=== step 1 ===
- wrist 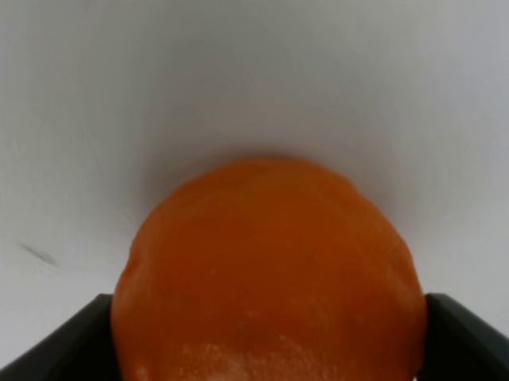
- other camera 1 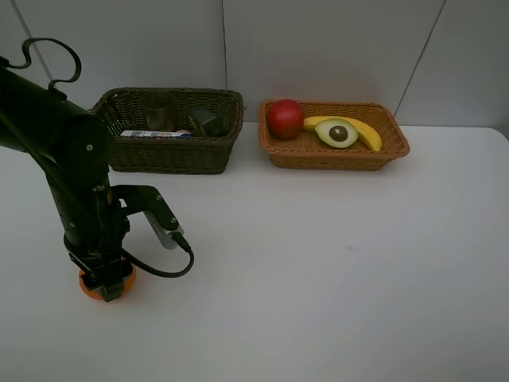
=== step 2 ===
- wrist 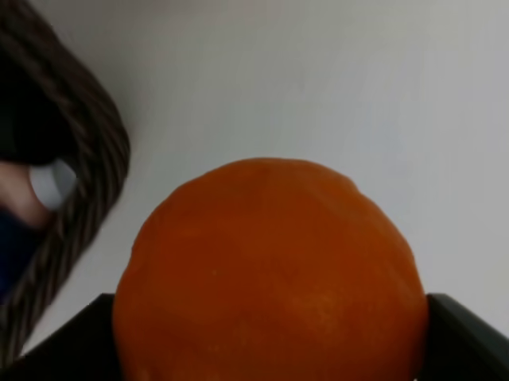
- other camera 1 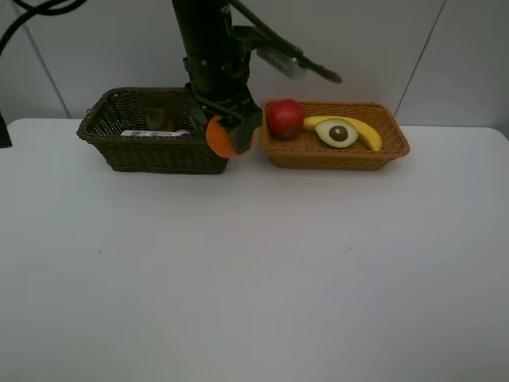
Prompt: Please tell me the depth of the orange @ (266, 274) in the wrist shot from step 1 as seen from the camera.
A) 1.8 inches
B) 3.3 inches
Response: B

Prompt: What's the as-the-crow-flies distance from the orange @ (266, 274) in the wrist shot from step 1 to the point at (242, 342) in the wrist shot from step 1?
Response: 0.5 inches

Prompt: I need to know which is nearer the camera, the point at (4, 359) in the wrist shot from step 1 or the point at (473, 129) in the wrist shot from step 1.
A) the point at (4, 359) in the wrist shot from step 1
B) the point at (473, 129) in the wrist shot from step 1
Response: B

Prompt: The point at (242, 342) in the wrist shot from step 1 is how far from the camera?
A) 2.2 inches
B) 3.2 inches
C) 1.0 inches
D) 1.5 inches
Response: B

